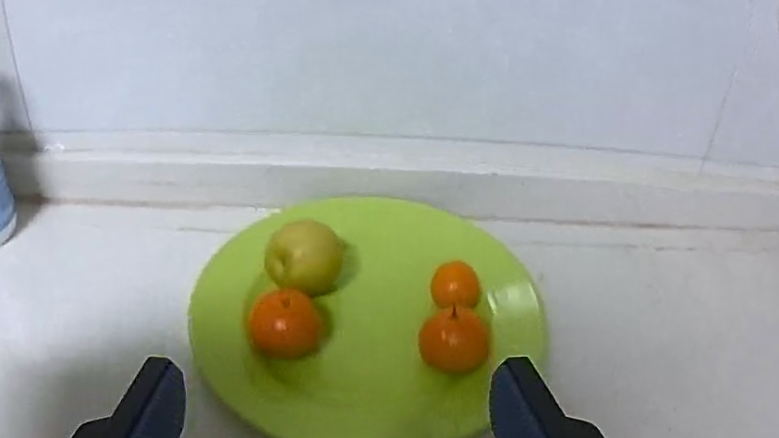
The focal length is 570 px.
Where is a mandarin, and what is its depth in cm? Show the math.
Position in the image: (286, 321)
Edges: (246, 324), (324, 324)
Span in pixels = 324 - 246 = 78 px
True span ≈ 4.5 cm
Distance from the camera = focal length * true span / span in pixels = 570 * 4.5 / 78 = 32.9 cm
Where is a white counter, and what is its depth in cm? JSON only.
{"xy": [699, 362], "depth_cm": 32.5}
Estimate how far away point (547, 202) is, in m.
0.44
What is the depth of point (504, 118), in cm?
42.2
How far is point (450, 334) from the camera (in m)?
0.31
